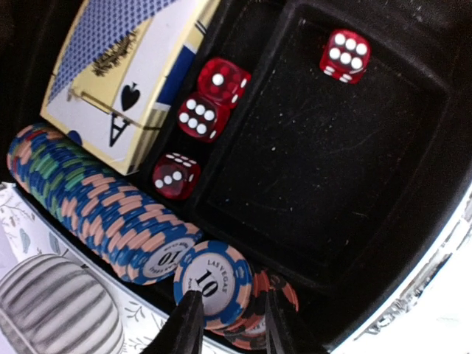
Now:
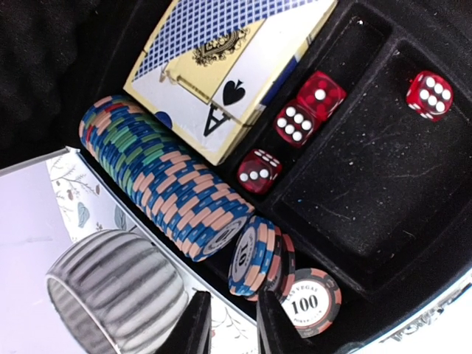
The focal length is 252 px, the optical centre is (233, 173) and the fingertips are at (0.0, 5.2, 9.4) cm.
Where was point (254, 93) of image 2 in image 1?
[149, 92]
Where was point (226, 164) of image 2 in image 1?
[140, 173]
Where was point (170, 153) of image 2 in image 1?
[92, 176]
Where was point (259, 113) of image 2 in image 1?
[164, 113]
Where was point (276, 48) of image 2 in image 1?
[165, 42]
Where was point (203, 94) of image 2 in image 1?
[104, 104]
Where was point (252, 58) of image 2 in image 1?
[143, 58]
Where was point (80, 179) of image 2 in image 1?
[18, 206]
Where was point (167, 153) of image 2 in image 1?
[89, 177]
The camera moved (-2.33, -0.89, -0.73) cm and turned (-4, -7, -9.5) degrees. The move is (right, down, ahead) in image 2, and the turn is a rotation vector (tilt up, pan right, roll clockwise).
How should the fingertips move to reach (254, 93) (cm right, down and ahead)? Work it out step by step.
Match in image 1: (149, 92)
Lens distortion: too large to triangulate
Depth ≈ 9.5 cm
Right of the camera ≈ 0.8 cm
Down from the camera ≈ -3.2 cm
Offset = (right, down, depth) − fingertips = (0.8, -3.2, 9.5) − (0.0, 5.2, 9.4) = (0.8, -8.4, 0.1) cm
If I closed now, would that point be between the fingertips? no
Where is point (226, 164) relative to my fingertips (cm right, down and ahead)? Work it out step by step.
Match in image 1: (140, 173)
Lens distortion: too large to triangulate
Depth ≈ 11.6 cm
Right of the camera = (x − centre x) × depth / focal length = (226 − 233) × 11.6 / 252 = -0.3 cm
Down from the camera = (y − centre y) × depth / focal length = (164 − 173) × 11.6 / 252 = -0.4 cm
Offset = (right, down, depth) − fingertips = (-0.3, -0.4, 11.6) − (0.0, 5.2, 9.4) = (-0.3, -5.6, 2.2) cm
If I closed now, would that point be between the fingertips? no
